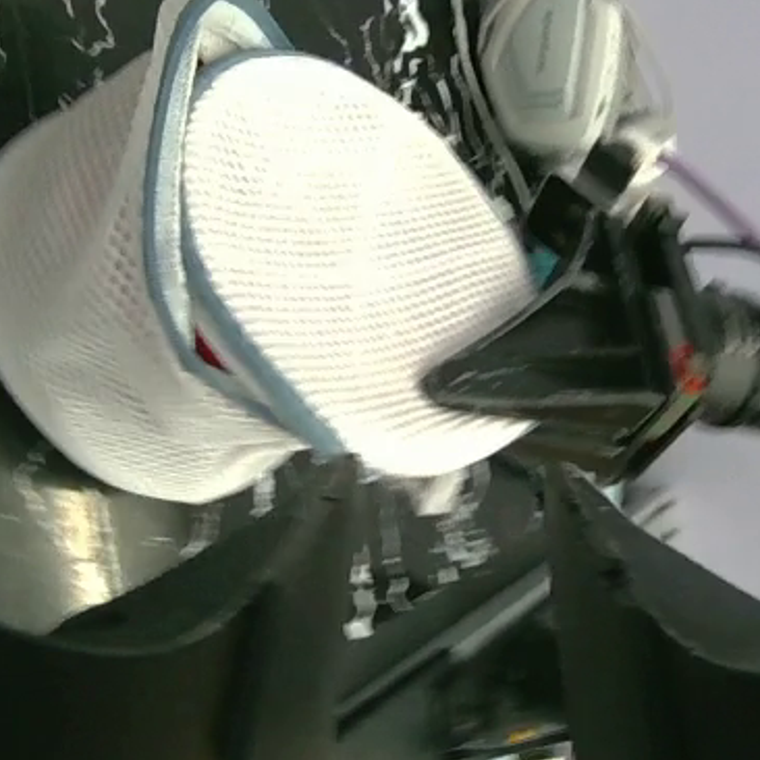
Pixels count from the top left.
teleop check: sideways distance from claw to the laundry bag at (227, 256) (meters)?
left: 0.065m
how much further forward from fingertips to the laundry bag at (227, 256)
Use meters.
about 0.089m
